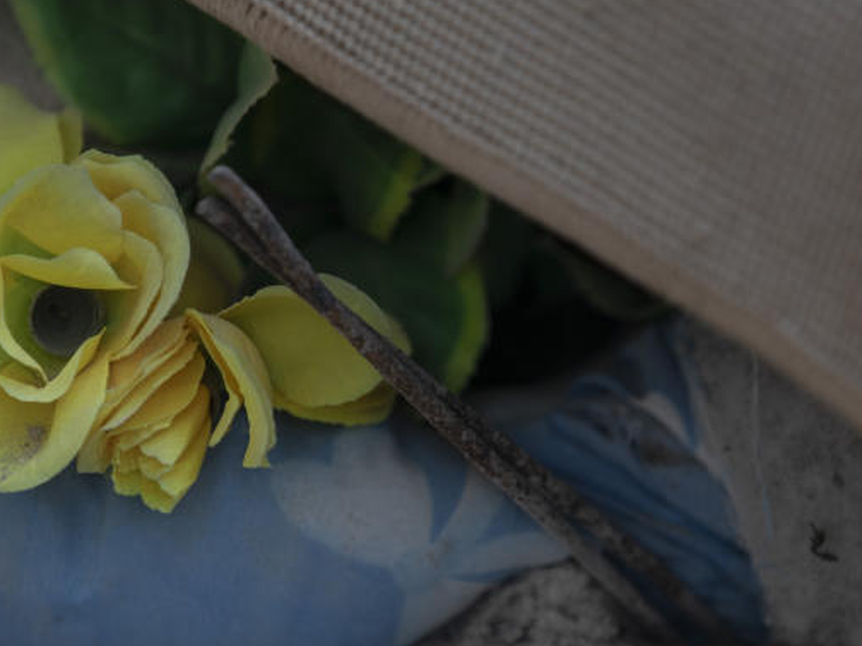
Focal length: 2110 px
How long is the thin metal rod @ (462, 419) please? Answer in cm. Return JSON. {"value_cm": 12.0}
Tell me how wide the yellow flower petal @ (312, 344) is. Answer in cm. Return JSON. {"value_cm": 2.9}
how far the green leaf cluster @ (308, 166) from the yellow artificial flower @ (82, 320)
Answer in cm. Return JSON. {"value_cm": 6.8}
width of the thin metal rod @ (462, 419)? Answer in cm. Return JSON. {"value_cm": 0.6}
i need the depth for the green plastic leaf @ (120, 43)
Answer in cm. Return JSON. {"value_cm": 39.3}
